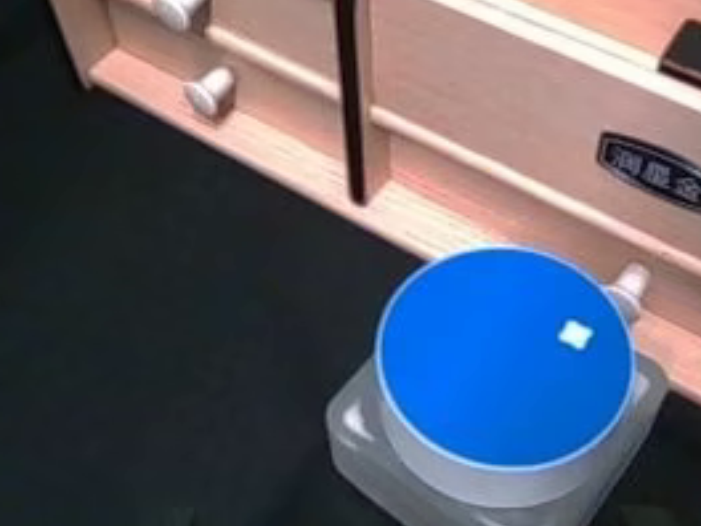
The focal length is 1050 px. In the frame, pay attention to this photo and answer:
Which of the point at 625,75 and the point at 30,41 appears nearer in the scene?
the point at 625,75

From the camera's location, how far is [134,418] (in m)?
0.276

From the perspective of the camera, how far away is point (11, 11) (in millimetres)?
370

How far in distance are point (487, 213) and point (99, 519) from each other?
0.129 metres

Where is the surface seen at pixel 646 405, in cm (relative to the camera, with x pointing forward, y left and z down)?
(23.3, -6.6, 3.1)

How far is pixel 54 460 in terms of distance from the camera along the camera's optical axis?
27.0cm

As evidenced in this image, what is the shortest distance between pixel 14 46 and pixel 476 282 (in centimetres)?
21.0

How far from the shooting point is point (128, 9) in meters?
0.323

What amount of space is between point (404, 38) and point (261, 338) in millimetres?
92

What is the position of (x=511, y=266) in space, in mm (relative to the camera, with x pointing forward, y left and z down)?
(230, -35, 1)

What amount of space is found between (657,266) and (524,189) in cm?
3.8

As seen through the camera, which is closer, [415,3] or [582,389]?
[582,389]

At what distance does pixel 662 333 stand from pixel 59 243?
173 millimetres

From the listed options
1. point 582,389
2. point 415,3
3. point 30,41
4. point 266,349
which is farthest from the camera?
point 30,41

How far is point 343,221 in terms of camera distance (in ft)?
1.014

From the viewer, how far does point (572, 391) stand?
8.34 inches

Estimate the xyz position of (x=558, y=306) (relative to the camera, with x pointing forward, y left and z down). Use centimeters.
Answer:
(22.3, -4.4, 0.9)

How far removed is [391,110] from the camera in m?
0.273

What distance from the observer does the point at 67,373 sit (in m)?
0.285

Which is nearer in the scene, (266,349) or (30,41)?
(266,349)

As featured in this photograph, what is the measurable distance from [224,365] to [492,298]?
0.290ft

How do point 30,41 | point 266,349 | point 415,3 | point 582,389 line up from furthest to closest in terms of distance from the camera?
1. point 30,41
2. point 266,349
3. point 415,3
4. point 582,389

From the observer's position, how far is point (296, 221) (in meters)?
0.310
